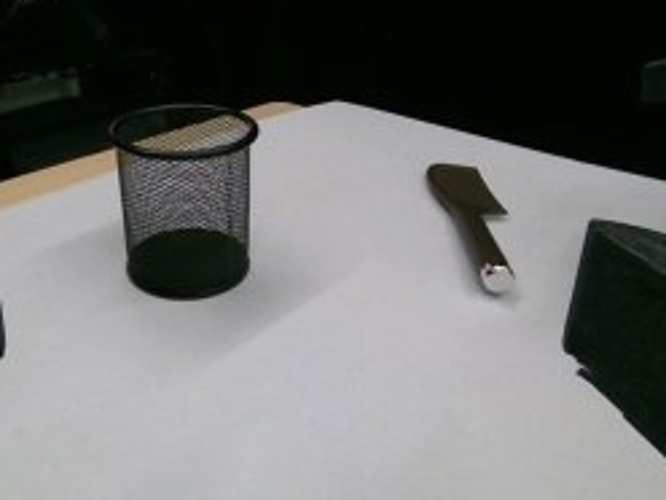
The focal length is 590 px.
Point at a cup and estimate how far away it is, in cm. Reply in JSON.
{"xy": [186, 189], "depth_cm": 32.9}
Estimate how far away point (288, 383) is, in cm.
30.3
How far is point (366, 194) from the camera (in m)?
0.500
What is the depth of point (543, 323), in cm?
34.7
